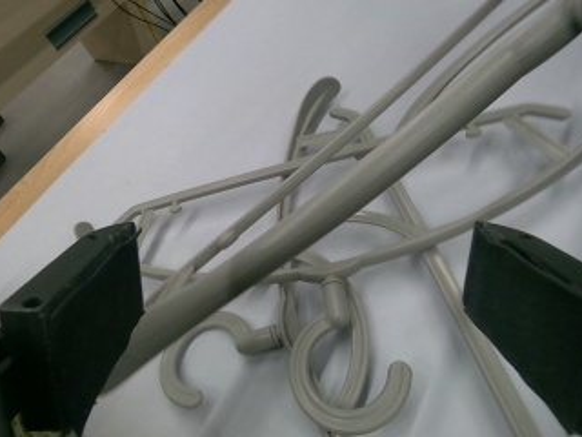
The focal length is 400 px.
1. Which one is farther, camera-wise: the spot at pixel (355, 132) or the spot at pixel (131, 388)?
spot at pixel (355, 132)
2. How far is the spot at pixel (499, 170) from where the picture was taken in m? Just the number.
0.284
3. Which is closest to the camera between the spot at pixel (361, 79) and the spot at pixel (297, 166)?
spot at pixel (297, 166)
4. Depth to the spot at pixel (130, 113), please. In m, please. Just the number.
0.449
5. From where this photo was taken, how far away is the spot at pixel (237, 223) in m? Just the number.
0.293
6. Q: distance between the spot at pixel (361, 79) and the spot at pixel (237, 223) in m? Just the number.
0.192
